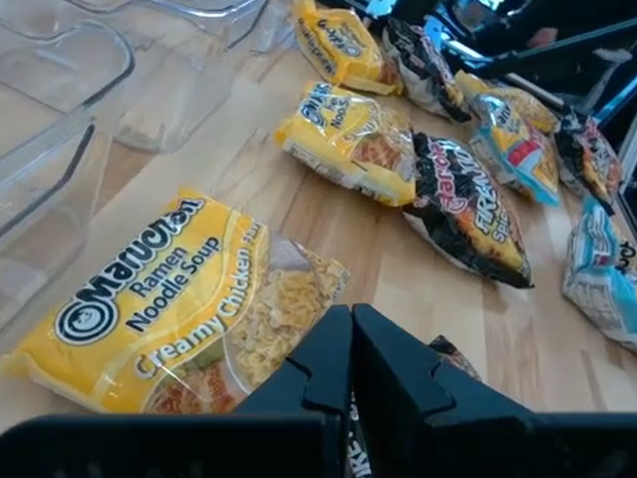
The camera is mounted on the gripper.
Q: Which has more distance from the camera: the point at [101, 348] or the point at [122, 205]?
A: The point at [122, 205]
Q: The yellow packet @ [172, 305]: less than 0.1 m from camera? Reply YES or NO.
A: NO
Q: The point at [38, 158] nearer to the lens than the point at [15, 140]? Reply YES or NO.
A: YES
Q: Need depth of the point at [177, 239] from the camera. Answer in meters.
A: 0.224 m
Q: Given the point at [310, 178] and the point at [436, 103], return the one farther from the camera.
A: The point at [436, 103]
Q: What is the direct line distance between the point at [38, 158] and the yellow packet @ [172, 305] (meters)?
A: 0.082 m
